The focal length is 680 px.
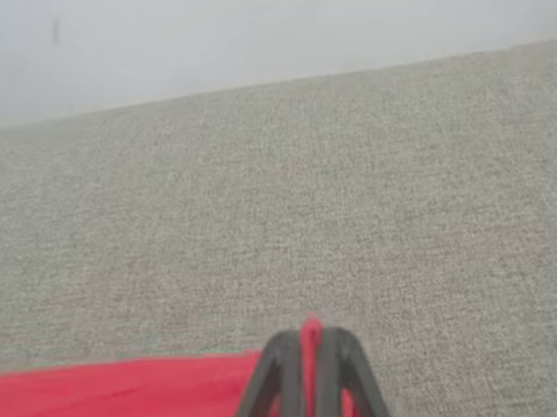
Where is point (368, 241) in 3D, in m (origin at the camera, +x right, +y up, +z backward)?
(0.029, -0.011, -0.214)

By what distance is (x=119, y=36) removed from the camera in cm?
51.0

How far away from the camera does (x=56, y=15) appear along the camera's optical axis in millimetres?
507

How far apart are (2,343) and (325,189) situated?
118mm

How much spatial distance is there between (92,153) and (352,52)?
0.25m

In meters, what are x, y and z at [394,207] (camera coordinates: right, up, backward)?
(0.040, 0.000, -0.229)

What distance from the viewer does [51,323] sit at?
20.7cm

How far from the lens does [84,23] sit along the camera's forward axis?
50.8cm

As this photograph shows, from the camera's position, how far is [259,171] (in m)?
0.27

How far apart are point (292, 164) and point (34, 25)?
317mm

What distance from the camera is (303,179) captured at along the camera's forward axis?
0.834ft

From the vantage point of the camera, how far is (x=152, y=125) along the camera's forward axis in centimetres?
33.7

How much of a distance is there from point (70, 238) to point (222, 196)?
0.184 ft

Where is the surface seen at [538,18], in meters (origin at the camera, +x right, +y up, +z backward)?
(0.183, 0.132, -0.485)

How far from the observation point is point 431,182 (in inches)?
9.34

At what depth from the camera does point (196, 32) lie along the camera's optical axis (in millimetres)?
506
